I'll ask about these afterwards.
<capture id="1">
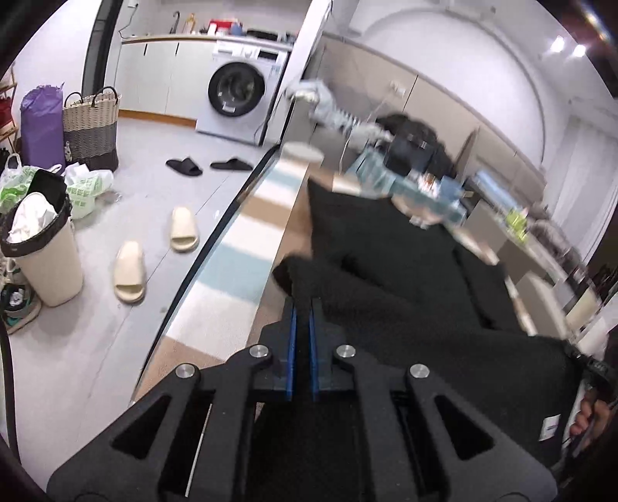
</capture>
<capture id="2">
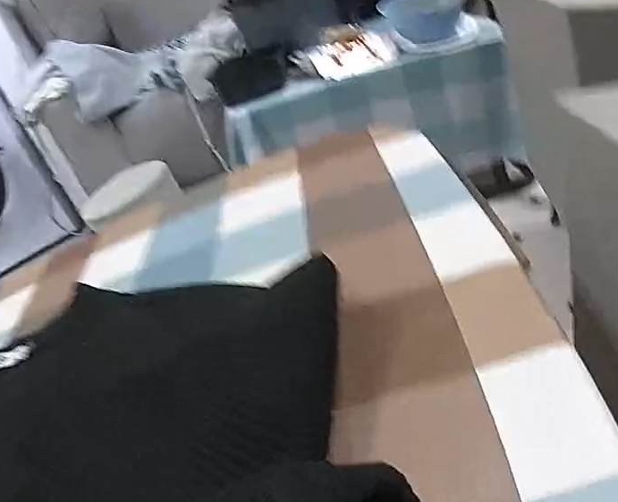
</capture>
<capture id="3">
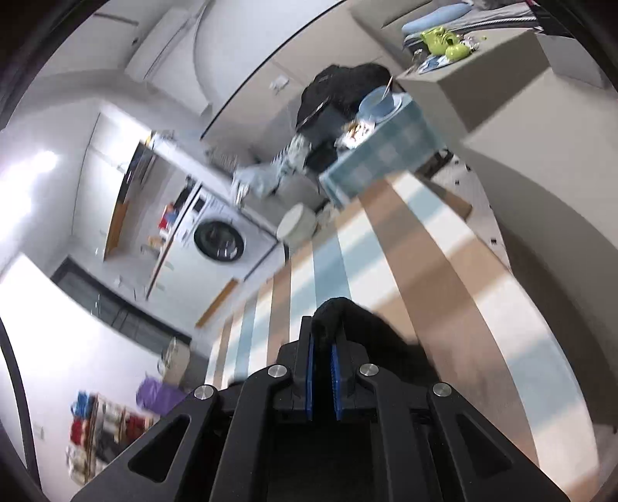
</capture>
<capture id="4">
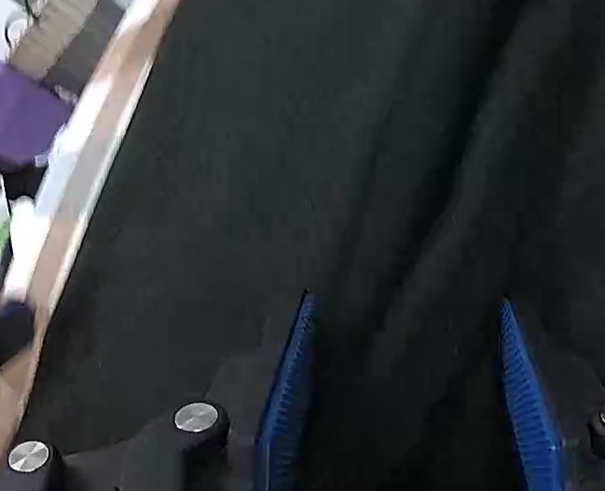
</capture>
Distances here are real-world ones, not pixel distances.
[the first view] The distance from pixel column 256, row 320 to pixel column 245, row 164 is 1.7 meters.
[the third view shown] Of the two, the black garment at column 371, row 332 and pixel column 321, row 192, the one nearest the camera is the black garment at column 371, row 332.
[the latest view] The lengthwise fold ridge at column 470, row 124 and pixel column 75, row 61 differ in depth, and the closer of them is the lengthwise fold ridge at column 470, row 124.
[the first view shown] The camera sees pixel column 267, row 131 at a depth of 2.1 meters.
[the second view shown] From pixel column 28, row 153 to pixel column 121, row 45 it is 0.7 meters.
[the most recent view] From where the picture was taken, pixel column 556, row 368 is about 0.1 meters away.
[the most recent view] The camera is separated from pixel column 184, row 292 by 0.2 meters.
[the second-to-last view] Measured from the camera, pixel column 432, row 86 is 0.5 meters away.
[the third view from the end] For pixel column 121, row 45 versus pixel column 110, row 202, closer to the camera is pixel column 110, row 202.
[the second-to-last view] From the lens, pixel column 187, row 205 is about 2.1 meters away.
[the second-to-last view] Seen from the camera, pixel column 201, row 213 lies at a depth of 2.2 meters.
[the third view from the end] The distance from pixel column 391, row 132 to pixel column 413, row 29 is 0.8 meters.
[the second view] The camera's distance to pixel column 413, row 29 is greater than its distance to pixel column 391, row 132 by 0.6 meters.
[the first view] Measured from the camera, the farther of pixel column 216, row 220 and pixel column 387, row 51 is pixel column 387, row 51.
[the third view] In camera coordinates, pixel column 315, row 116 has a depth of 1.1 meters.
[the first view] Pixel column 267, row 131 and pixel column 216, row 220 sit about 1.4 meters from each other.
